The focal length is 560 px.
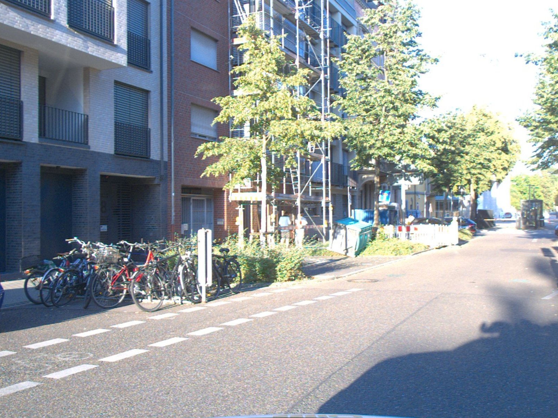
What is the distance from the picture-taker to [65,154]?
15.8m

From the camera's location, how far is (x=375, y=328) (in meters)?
7.61

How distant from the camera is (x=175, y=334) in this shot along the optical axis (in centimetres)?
779

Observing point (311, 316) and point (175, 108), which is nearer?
point (311, 316)

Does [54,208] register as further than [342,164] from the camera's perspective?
No

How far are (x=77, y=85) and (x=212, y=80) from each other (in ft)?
22.2

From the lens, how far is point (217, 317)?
8.88 metres

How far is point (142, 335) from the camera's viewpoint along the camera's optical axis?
777cm

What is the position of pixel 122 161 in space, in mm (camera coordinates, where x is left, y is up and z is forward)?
(4955, 1447, 17916)

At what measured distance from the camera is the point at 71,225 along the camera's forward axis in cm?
1676

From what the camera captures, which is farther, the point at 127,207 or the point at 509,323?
the point at 127,207

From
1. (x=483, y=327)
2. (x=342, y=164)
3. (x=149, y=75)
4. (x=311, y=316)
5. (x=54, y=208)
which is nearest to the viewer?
(x=483, y=327)

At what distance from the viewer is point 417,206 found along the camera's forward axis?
58875 mm

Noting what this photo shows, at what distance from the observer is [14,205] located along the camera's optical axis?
14.7 metres

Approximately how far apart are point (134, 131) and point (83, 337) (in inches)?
463

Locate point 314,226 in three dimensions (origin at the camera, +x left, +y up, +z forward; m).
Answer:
(-1.71, -0.80, 26.94)

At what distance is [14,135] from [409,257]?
1435cm

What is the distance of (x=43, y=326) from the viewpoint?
8.63 m

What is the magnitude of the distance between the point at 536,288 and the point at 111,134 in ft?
41.3

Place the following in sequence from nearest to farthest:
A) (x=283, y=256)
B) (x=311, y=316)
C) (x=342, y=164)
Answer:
(x=311, y=316)
(x=283, y=256)
(x=342, y=164)

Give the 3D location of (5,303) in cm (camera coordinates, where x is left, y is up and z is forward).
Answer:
(390, -129, 810)

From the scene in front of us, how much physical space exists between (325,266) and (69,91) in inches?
371

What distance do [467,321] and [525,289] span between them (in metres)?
4.50
